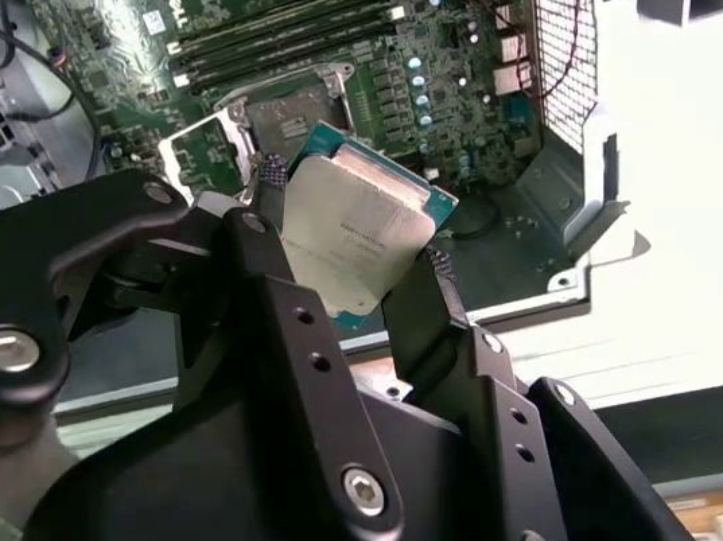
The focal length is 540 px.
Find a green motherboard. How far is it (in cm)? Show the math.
Location: (381, 46)
Opposite edges: (70, 71), (520, 71)
Apparent span = 520 - 70 = 450 px
Actual span ~ 30.3 cm
Depth = focal length * actual span / apparent span = 540 * 30.3 / 450 = 36.4 cm
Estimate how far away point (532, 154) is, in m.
0.37
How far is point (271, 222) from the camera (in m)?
0.12
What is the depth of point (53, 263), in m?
0.08
